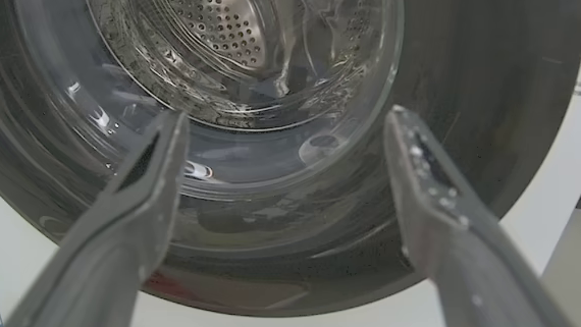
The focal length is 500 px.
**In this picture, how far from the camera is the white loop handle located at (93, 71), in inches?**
Not in frame.

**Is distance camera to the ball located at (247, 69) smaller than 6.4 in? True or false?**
No ball in view.

